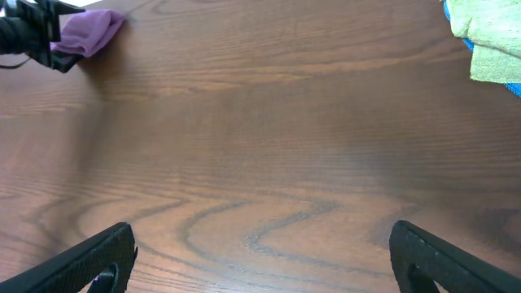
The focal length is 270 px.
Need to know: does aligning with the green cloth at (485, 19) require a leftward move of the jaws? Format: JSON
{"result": false}
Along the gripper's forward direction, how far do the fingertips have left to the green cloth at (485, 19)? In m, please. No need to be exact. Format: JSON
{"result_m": 0.24}
